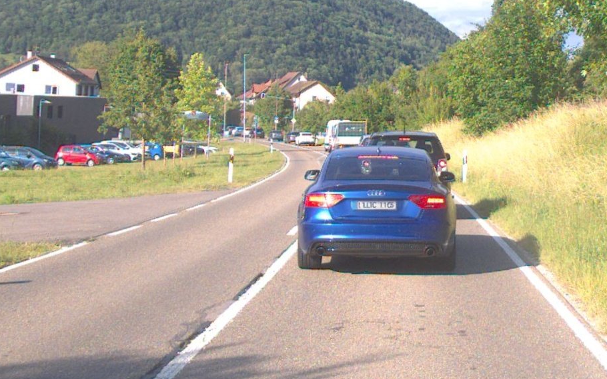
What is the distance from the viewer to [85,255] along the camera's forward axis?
1393 cm

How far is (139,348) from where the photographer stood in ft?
26.0

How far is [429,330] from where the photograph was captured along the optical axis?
28.5 ft

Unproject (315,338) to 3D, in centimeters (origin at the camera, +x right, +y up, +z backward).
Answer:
(9, -108, -827)

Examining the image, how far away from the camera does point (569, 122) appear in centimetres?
4265

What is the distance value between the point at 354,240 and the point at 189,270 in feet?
6.75

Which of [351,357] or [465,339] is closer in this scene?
[351,357]

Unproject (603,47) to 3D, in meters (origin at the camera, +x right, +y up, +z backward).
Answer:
(7.74, 3.48, -27.05)

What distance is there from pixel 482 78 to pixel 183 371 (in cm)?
5648

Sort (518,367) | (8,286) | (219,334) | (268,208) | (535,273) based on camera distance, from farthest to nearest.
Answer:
1. (268,208)
2. (535,273)
3. (8,286)
4. (219,334)
5. (518,367)

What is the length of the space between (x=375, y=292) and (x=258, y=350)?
9.88 ft

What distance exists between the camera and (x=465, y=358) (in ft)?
24.5

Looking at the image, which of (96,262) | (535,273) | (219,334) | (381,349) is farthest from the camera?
(96,262)

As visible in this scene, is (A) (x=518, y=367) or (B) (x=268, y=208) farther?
(B) (x=268, y=208)

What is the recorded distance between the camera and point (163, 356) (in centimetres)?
758

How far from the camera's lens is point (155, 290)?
10849 millimetres

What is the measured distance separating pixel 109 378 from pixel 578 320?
3998 mm

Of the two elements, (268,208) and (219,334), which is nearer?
(219,334)

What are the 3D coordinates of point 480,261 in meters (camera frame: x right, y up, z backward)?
(2.20, -0.87, -13.36)

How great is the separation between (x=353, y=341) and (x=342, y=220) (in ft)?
11.2

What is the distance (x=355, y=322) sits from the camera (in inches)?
356

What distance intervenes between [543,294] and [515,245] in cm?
492

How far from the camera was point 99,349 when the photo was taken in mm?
7892
